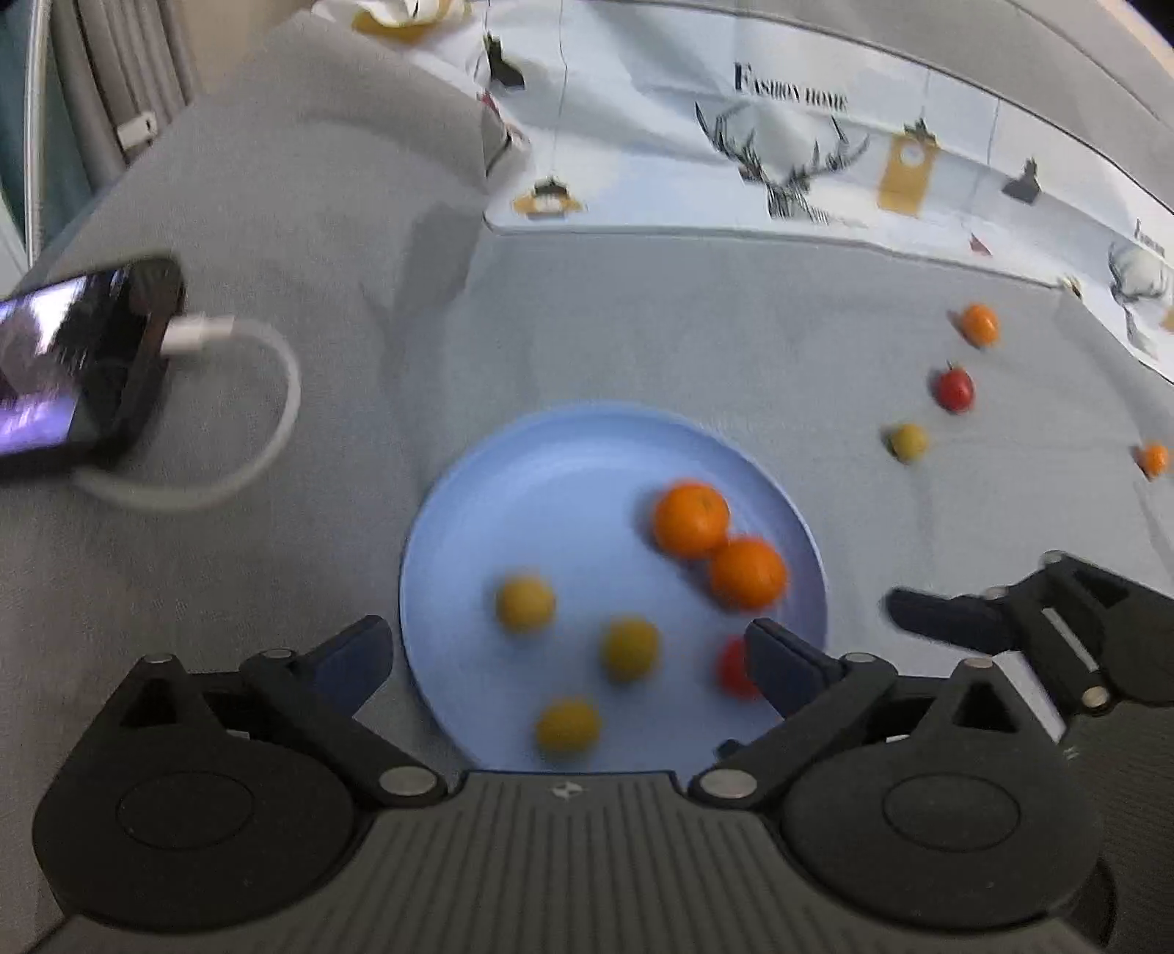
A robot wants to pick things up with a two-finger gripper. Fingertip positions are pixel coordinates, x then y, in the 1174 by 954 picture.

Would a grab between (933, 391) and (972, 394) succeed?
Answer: Yes

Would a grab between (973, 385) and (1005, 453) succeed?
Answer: No

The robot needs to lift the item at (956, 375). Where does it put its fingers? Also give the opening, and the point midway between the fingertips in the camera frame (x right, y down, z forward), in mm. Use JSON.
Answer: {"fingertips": [[939, 368], [969, 419]], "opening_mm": 48, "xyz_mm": [292, -76, 339]}

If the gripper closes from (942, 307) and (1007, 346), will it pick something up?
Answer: Yes

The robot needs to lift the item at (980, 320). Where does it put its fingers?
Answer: [[952, 308], [1000, 352]]

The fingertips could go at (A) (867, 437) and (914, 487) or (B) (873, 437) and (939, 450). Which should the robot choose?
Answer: B

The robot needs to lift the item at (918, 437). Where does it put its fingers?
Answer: [[884, 419], [930, 467]]

